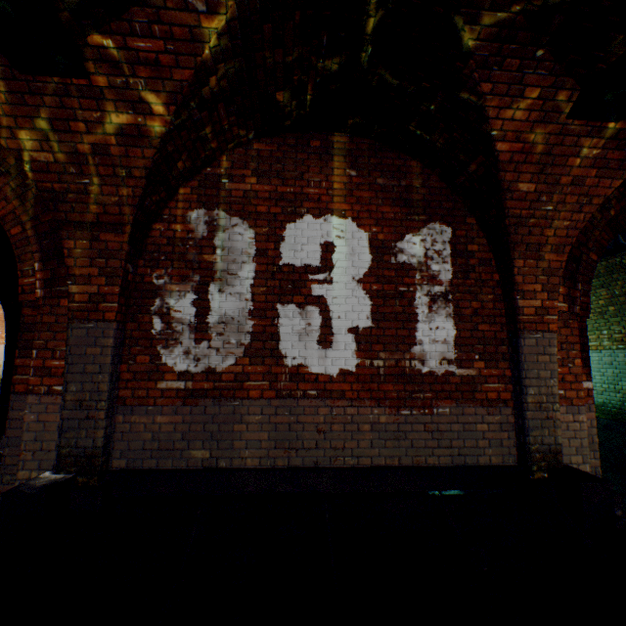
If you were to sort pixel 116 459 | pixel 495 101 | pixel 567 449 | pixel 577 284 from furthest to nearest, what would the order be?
pixel 577 284
pixel 567 449
pixel 116 459
pixel 495 101

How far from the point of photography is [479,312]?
3895 mm

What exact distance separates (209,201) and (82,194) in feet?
4.13

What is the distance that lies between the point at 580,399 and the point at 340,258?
10.9ft

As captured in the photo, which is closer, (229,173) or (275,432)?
(275,432)

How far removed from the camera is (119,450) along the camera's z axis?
11.0 ft

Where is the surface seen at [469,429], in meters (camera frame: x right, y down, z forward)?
(1.86, 1.38, 3.70)

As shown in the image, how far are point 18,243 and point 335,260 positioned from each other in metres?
3.66

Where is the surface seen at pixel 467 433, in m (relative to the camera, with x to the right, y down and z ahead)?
(1.82, 1.42, 3.69)

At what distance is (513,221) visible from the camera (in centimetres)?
359

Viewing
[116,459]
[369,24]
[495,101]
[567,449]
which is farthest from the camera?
[567,449]

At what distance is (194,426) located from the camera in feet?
11.3

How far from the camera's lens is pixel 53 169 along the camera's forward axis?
3111mm

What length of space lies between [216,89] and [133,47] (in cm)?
70

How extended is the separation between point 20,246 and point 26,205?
473 millimetres

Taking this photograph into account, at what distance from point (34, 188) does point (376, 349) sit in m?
4.28

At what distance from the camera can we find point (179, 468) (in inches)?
133

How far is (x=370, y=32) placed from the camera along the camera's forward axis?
2.76 meters

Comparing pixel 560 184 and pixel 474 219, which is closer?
pixel 560 184

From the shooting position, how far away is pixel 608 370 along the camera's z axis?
297 inches

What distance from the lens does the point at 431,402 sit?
370 cm

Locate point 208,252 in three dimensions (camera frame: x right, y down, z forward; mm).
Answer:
(-1234, -712, 3707)

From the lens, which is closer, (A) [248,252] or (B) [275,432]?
(B) [275,432]
